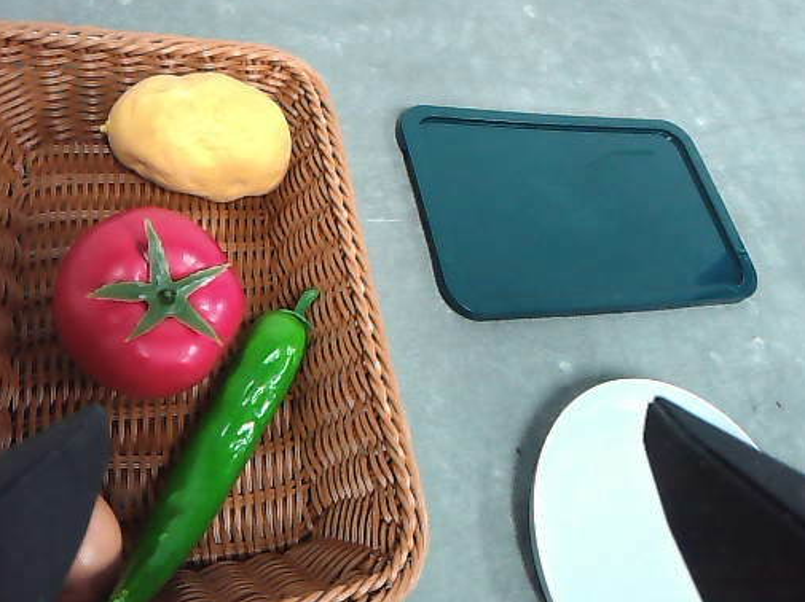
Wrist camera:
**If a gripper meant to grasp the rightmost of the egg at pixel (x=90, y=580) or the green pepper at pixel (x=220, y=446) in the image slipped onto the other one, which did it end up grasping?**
the egg

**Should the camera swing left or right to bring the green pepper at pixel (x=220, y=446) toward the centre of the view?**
left

